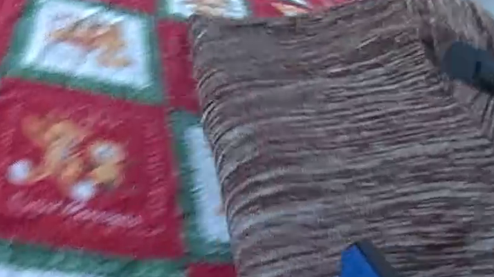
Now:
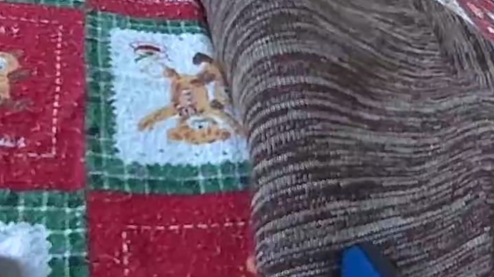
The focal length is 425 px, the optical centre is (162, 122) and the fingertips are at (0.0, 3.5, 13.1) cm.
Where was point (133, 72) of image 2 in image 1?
[209, 166]
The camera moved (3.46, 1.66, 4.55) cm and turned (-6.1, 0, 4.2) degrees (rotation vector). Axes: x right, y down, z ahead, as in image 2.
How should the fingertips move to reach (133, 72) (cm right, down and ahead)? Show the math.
In image 1: (209, 166)
Lens distortion: small
With the camera's turn undone = (209, 166) rotated by (6.1, 0, -4.2) degrees = (210, 117)
Disparity in x = 210 − 133 = 77 px
Pixels from centre = 210 − 162 = 48 px
Depth = (focal length × move right − pixels from centre × move ahead) ÷ disparity = (425 × 3.46 − 48 × 4.55) ÷ 77 = (1470.5 − 218.4) ÷ 77 = 1252.1 ÷ 77 = 16.3 cm
Right of the camera = (x − centre x) × depth ÷ focal length = (133 − 162) × 16.3 ÷ 425 = -1.1 cm
Down from the camera = (y − centre y) × depth ÷ focal length = (72 − 122) × 16.3 ÷ 425 = -1.9 cm
From the fingertips = (right, down, depth) − fingertips = (-1.1, -1.9, 16.3) − (0.0, 3.5, 13.1) = (-1.1, -5.4, 3.2) cm
Between the fingers? no
